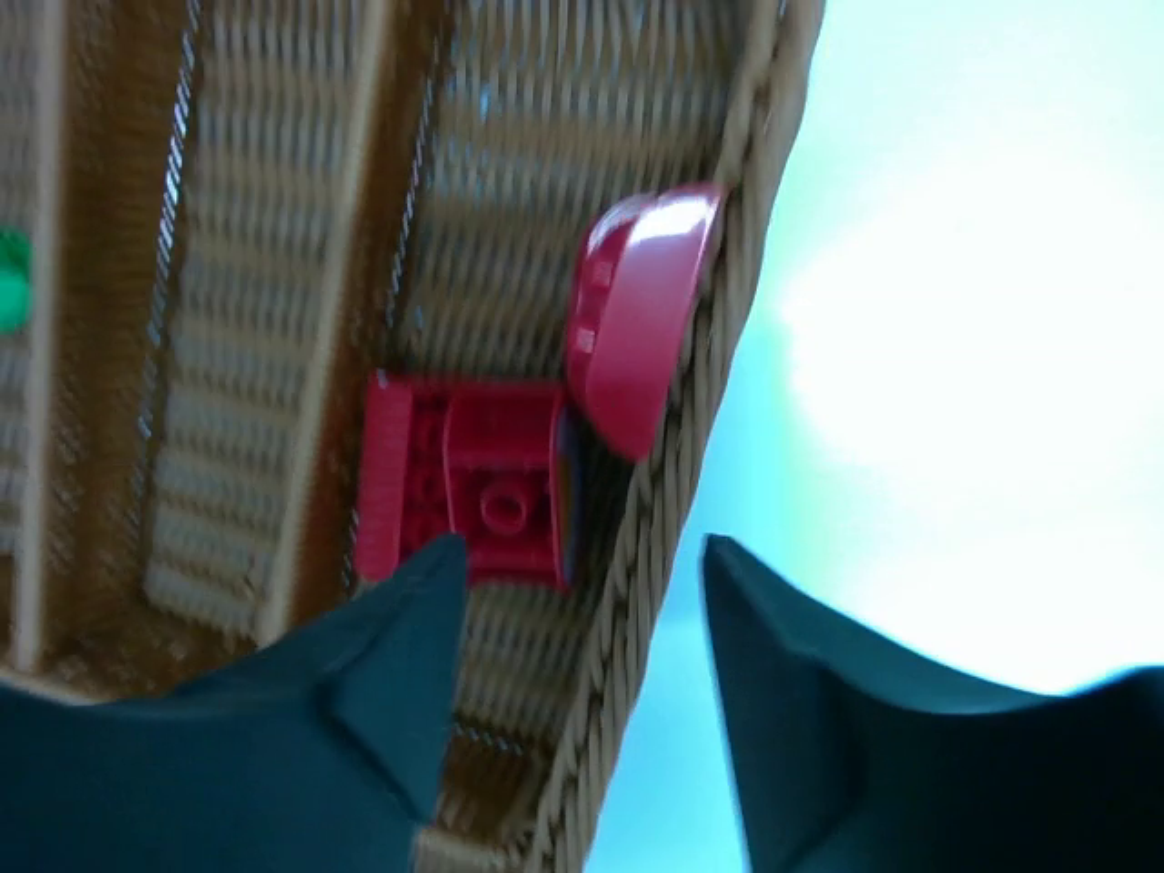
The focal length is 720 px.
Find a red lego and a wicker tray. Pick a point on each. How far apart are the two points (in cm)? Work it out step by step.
Red lego: at (470, 459), depth ≈ 19.8 cm
Wicker tray: at (280, 199), depth ≈ 23.6 cm
Offset in the image plane ≈ 11.1 cm
Depth offset = 23.6 - 19.8 = 3.8 cm
Total distance = √(offset in the image plane² + depth offset²) = √(11.1² + 3.8²) = 11.7 cm
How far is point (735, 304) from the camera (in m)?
0.17
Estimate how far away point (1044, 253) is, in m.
0.21
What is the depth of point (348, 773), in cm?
7.7
